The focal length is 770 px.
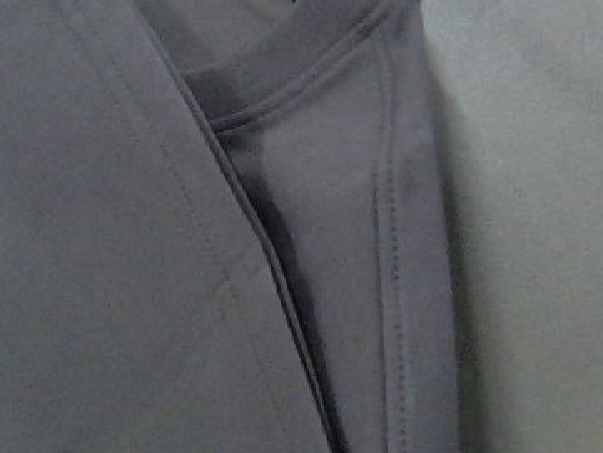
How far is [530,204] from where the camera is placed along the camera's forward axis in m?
0.206

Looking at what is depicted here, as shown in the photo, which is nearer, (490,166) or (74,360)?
(490,166)

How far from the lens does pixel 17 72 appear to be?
25.7 centimetres

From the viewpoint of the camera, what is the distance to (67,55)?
252mm

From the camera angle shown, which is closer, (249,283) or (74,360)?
(249,283)

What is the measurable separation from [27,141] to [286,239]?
98 millimetres

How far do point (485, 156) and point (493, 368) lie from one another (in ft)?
0.188

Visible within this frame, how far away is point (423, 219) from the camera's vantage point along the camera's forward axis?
0.196 metres

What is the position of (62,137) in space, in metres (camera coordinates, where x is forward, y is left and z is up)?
(0.251, 0.077, 0.028)

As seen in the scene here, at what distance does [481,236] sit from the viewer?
0.684ft

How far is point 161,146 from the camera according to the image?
237mm

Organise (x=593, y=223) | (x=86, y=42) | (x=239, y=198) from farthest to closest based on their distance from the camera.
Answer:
(x=86, y=42), (x=239, y=198), (x=593, y=223)

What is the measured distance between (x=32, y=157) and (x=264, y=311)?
3.81 inches

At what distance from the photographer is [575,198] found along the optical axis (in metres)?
0.204

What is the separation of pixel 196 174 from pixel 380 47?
0.214 feet

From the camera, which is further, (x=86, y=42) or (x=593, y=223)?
(x=86, y=42)

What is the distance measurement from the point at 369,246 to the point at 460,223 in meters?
0.028

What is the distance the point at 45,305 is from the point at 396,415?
12.9 centimetres

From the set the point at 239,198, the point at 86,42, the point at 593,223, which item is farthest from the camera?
the point at 86,42

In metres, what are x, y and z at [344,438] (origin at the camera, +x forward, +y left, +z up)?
(0.192, -0.011, -0.053)

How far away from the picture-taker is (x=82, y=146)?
24.8 centimetres

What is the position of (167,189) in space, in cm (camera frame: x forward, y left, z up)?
(23.6, 4.1, 1.1)

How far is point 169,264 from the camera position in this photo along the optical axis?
234mm
